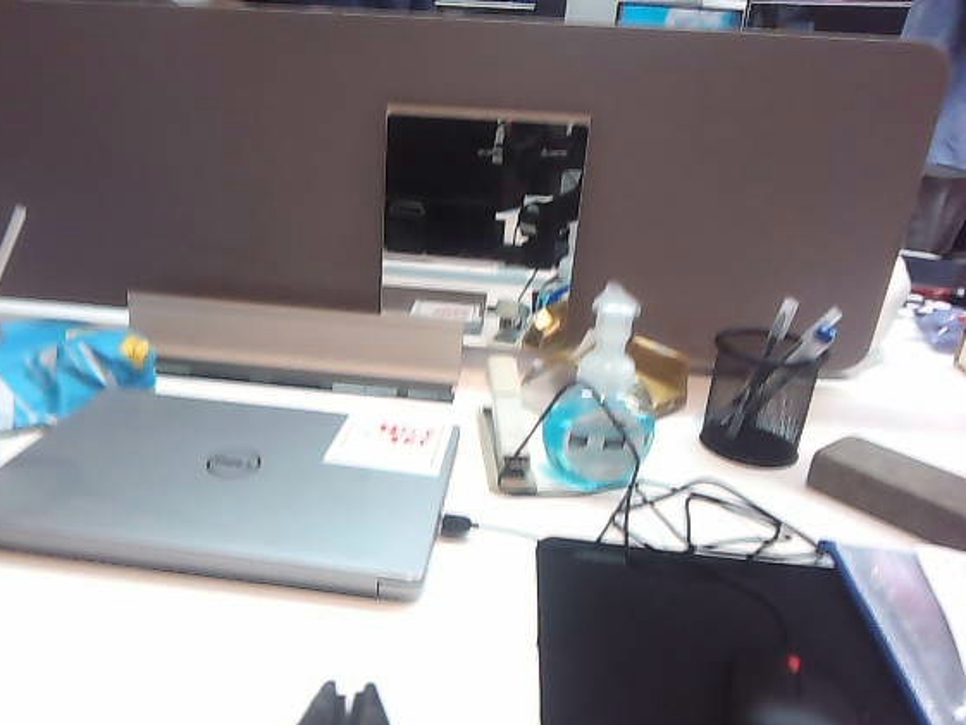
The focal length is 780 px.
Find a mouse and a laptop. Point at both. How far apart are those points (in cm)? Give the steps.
Mouse: pixel (791, 724), depth ~ 37.5 cm
Laptop: pixel (245, 491), depth ~ 55.6 cm
Difference across the image ~ 31.5 cm
Depth difference = 55.6 - 37.5 = 18.1 cm
Total distance = sqrt(difference across the image**2 + depth difference**2) = sqrt(31.5**2 + 18.1**2) = 36.3 cm
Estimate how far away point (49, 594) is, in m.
0.48
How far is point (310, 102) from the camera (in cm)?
78.3
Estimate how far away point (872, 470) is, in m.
0.61
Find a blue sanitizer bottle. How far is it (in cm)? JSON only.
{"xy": [589, 452], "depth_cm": 61.2}
